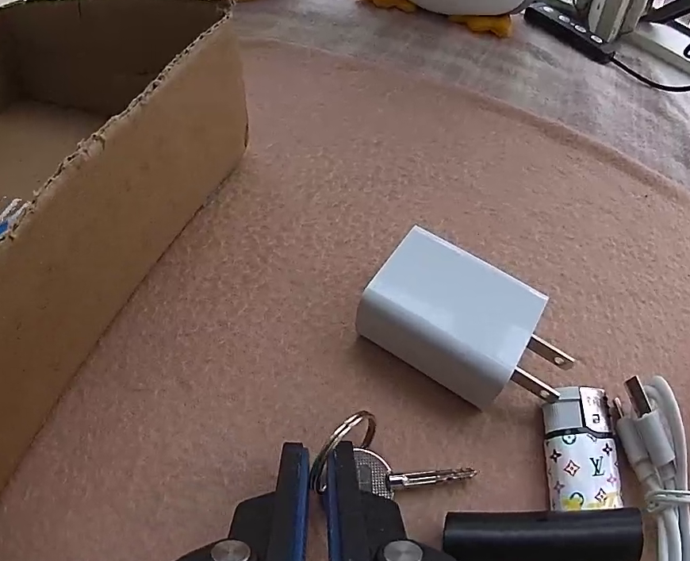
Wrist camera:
Camera distance of the spot at 555,408?
Maybe 13.0 centimetres.
What depth would a depth sensor at the camera report for the spot at 127,339?
Its depth is about 14.5 centimetres.
Checking: how far is the spot at 611,254 from my camera right now?
I'd estimate 17.6 centimetres.
Of the spot at 291,547 and the spot at 362,63, which has the smaller depth?
The spot at 291,547, by the look of it.
Give me the range from the camera to the spot at 342,232.
The spot at 342,232 sits about 17.3 centimetres away.
From the spot at 127,339, how far is the spot at 611,254?
Best guess: 18.1 centimetres.
